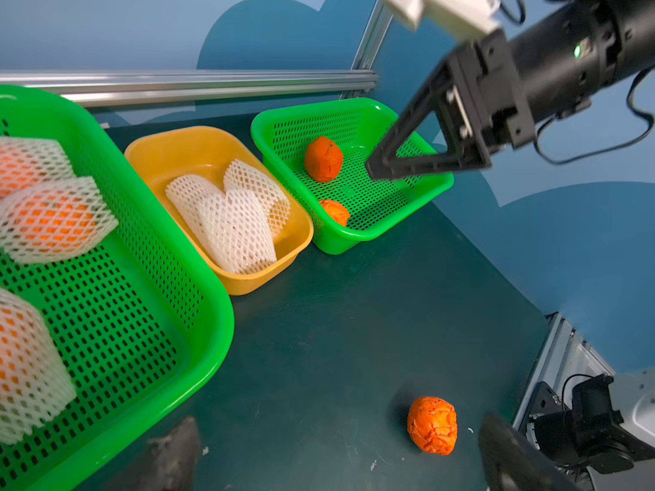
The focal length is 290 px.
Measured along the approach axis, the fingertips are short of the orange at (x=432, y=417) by 0.16 meters.
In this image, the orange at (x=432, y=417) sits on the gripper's right.
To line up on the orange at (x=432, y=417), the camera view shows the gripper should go down.
